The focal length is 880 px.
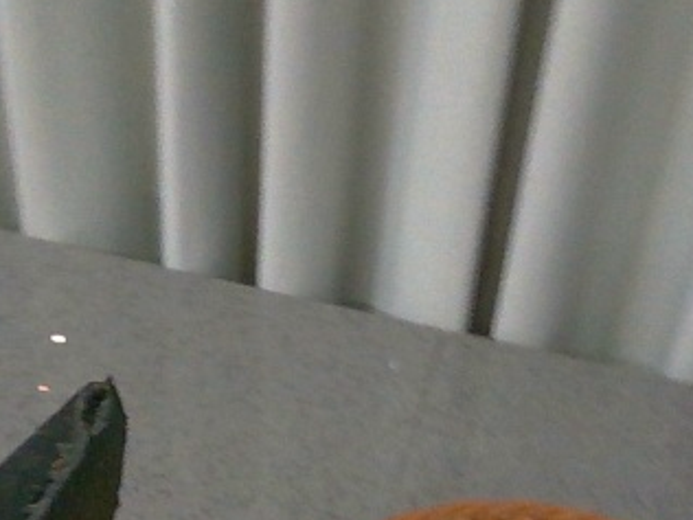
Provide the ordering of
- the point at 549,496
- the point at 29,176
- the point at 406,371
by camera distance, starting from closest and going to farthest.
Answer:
the point at 549,496 < the point at 406,371 < the point at 29,176

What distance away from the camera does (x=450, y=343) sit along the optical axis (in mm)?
601

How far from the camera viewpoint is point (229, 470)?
492 millimetres

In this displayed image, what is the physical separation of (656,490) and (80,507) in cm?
47.8

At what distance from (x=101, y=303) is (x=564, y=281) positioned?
0.31 meters

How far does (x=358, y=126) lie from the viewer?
0.57 metres

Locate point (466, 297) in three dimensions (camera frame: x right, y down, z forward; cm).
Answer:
(8.0, 2.5, 59.8)

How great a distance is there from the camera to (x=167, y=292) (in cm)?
62.0

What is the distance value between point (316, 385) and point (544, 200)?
182mm

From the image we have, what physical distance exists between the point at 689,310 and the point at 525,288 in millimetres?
106

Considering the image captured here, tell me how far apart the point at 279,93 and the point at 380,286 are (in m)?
0.17

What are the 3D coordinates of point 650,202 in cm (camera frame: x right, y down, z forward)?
(19.2, -3.7, 55.8)

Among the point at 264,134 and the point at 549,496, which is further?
the point at 264,134

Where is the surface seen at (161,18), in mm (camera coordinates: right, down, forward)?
(-116, -150, 532)

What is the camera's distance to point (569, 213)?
548 mm

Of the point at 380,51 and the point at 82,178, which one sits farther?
the point at 82,178

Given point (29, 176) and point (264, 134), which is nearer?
point (264, 134)

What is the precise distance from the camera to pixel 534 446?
526mm

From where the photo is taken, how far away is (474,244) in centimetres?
57.3

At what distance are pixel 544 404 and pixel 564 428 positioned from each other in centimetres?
2.2

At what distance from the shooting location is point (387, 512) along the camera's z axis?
18.69 inches

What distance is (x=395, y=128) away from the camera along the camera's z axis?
1.864ft

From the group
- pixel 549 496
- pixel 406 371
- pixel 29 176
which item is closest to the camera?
pixel 549 496
